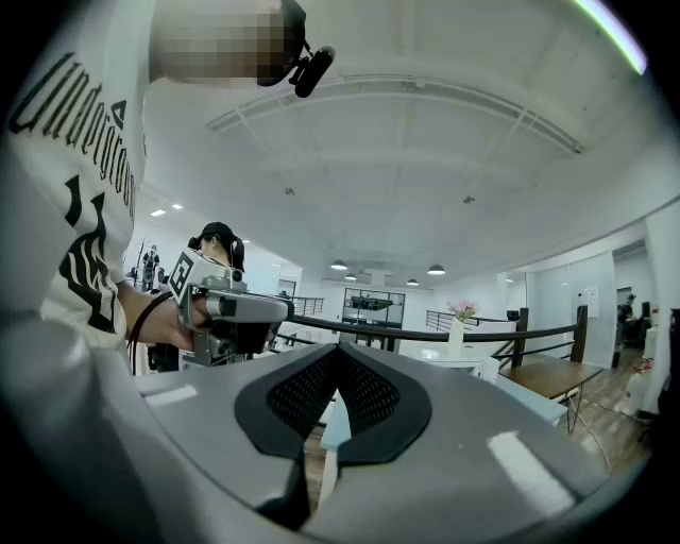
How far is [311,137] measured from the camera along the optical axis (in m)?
2.108

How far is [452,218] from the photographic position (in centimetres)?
363.4

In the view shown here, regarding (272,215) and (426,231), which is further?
(426,231)

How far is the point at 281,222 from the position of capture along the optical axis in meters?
3.780

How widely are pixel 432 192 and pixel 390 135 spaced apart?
1619mm

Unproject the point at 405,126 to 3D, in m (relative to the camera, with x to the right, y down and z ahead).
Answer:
(0.901, -1.973, 1.745)

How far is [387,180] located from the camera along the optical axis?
287.7 cm

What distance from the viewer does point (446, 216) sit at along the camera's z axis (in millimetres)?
3604

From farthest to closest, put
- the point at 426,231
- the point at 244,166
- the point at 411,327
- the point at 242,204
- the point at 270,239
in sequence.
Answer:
the point at 411,327 > the point at 426,231 > the point at 270,239 > the point at 242,204 > the point at 244,166

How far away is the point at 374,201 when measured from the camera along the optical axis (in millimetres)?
3608

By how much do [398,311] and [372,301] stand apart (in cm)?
140.9

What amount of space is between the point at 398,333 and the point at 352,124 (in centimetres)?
268.6

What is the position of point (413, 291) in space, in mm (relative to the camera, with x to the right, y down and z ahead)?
(3420, 1148, 7152)

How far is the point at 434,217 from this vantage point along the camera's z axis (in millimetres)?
3766

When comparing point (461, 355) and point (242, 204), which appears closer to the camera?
point (461, 355)

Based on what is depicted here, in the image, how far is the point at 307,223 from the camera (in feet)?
15.275

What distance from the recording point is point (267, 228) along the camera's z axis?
3.515 meters

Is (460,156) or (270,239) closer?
(460,156)

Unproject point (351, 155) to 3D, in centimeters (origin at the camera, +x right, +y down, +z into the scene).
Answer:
(17.1, -191.5, 243.4)

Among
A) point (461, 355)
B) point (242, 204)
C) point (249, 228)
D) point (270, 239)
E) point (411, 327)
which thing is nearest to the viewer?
point (461, 355)

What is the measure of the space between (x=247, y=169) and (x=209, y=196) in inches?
32.86

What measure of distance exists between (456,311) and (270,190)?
370.4 centimetres

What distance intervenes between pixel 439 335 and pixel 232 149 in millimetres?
3802
